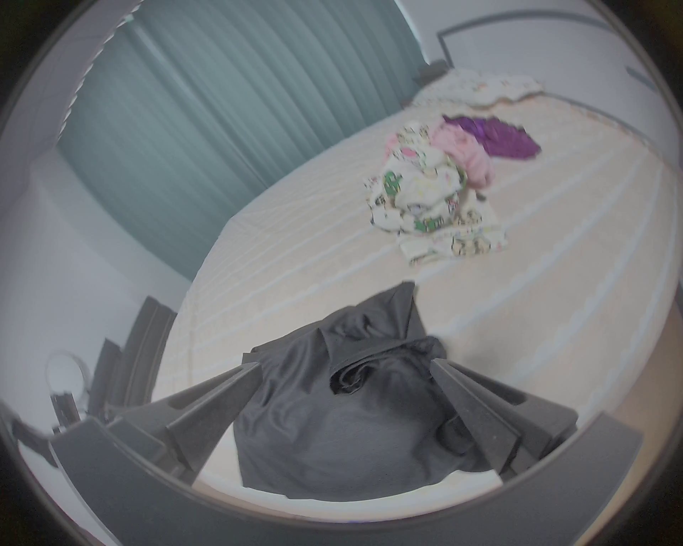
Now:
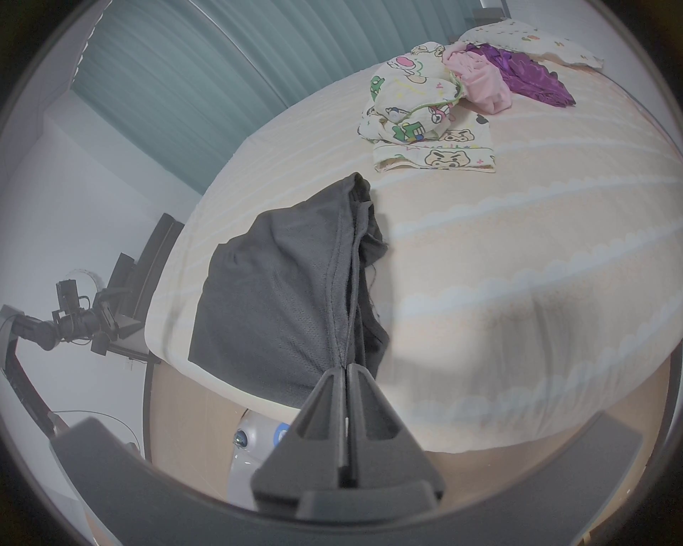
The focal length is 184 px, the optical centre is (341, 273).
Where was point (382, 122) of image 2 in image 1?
[401, 215]
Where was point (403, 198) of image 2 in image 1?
[447, 291]
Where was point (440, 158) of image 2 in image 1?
[463, 246]
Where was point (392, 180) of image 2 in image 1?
[429, 274]
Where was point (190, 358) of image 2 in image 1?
[246, 485]
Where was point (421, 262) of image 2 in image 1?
[486, 350]
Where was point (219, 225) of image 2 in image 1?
[228, 323]
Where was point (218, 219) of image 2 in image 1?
[224, 315]
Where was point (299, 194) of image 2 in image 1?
[330, 293]
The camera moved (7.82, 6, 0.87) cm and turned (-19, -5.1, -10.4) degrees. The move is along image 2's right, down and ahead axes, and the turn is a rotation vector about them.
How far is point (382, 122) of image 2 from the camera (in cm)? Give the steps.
In image 1: (401, 215)
Lens distortion: too large to triangulate
Depth ≈ 20.8 cm
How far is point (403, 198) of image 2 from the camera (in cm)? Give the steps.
In image 1: (447, 291)
Lens distortion: too large to triangulate
Depth ≈ 17.9 cm
